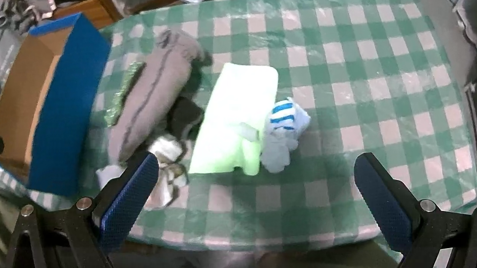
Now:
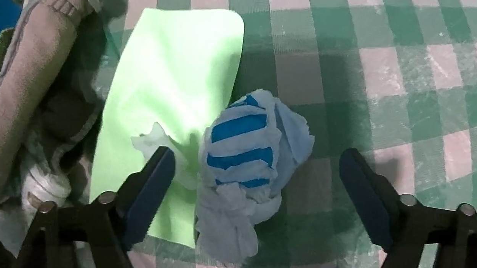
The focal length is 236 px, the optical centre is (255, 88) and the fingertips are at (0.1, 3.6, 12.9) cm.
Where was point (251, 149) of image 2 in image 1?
[287, 115]
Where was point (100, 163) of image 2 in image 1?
[202, 139]
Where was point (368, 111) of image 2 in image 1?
[336, 110]
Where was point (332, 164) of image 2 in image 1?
[320, 133]
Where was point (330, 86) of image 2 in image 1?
[317, 100]
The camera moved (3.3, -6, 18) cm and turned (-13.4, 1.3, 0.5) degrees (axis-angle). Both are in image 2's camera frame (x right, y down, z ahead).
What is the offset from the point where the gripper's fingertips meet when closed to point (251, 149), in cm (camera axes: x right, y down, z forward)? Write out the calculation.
Same point in image 1: (287, 115)
Lens distortion: small
Without the rotation = (287, 115) rotated by (13.4, -1.3, -0.5) degrees = (282, 59)
Shift in y = 59 - 149 = -90 px
Pixels from centre = 59 - 88 = -29 px
Depth = (focal length * move down - pixels from centre * move ahead) / shift = (236 * (-6) - (-29) * 18) / (-90) = (-1416 - (-522)) / (-90) = -894 / (-90) = 9.9 cm
Right of the camera = (x - centre x) * depth / focal length = (251 - 255) * 9.9 / 236 = -0.2 cm
Down from the camera = (y - centre y) * depth / focal length = (149 - 88) * 9.9 / 236 = 2.6 cm
From the fingertips = (right, down, depth) - fingertips = (-0.2, 2.6, 9.9) - (0.1, 3.6, 12.9) = (-0.3, -1.0, -3.0) cm
Between the fingers? maybe
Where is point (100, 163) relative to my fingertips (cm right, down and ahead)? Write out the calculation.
Same point in image 1: (202, 139)
Lens distortion: too large to triangulate
Depth: about 14.0 cm
Right of the camera: about -11.5 cm
Down from the camera: about 5.6 cm
From the fingertips = (right, down, depth) - fingertips = (-11.5, 5.6, 14.0) - (0.1, 3.6, 12.9) = (-11.6, 2.0, 1.1) cm
Between the fingers? no
